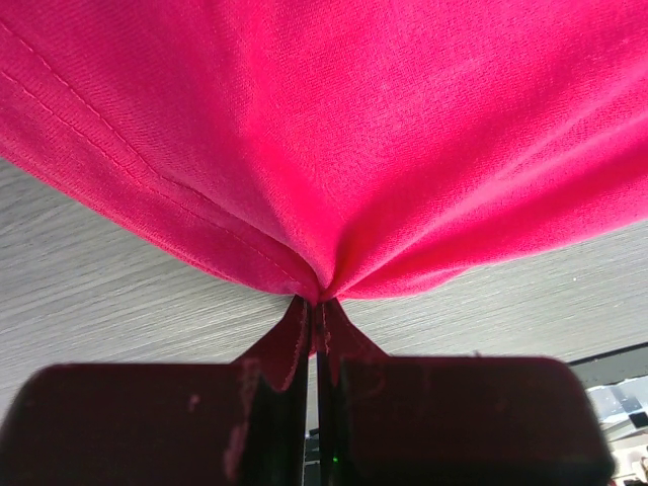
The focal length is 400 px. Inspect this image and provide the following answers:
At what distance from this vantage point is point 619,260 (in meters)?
0.184

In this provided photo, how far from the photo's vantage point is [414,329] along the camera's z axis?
204mm

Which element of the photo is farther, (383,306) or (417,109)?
(383,306)

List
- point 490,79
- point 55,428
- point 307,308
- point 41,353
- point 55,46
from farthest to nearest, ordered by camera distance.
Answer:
1. point 41,353
2. point 307,308
3. point 490,79
4. point 55,46
5. point 55,428

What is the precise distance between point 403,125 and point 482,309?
0.135m

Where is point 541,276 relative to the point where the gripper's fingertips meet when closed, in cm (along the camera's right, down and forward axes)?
(10.3, -0.4, 3.3)

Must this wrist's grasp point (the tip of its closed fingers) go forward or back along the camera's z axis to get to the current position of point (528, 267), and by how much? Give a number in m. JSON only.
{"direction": "forward", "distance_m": 0.022}

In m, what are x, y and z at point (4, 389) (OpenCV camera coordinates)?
(-0.140, 0.063, 0.172)

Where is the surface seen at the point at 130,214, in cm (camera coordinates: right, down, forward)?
(-4.9, -0.8, 9.9)

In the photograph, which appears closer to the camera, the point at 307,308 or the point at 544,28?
the point at 544,28

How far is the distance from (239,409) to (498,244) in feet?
0.408

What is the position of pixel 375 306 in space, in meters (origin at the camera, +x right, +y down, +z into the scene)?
(0.022, 0.026, 0.173)

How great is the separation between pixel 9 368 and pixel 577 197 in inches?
8.56

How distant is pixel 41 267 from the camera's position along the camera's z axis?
0.113m

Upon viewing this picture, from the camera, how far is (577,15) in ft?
0.264

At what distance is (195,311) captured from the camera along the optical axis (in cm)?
14.8

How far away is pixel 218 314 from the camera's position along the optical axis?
15.2 cm

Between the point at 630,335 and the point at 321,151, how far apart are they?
320 millimetres

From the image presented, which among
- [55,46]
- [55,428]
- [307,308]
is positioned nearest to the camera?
[55,428]

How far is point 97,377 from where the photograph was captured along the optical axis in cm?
3.3

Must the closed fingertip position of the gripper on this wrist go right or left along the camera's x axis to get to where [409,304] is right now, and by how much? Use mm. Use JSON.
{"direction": "right", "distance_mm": 41}

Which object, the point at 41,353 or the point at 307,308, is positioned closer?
the point at 307,308

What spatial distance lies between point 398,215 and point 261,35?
62 mm

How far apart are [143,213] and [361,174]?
0.188 ft

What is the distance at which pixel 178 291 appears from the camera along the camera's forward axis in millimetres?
135

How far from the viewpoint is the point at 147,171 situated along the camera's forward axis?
0.307 feet

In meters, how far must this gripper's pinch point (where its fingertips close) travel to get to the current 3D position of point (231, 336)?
0.047
